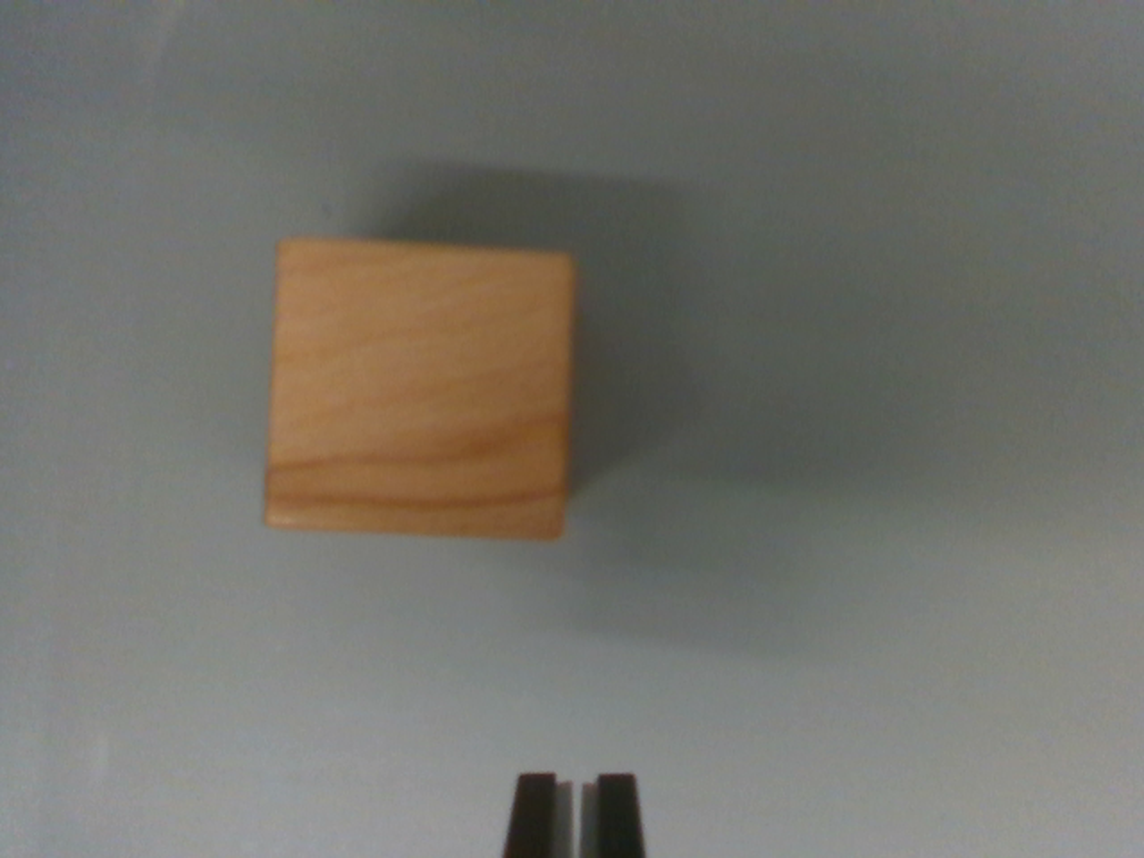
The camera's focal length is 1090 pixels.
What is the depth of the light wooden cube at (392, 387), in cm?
16.2
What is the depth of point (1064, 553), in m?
0.209
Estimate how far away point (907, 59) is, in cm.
20.8
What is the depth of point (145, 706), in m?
0.204
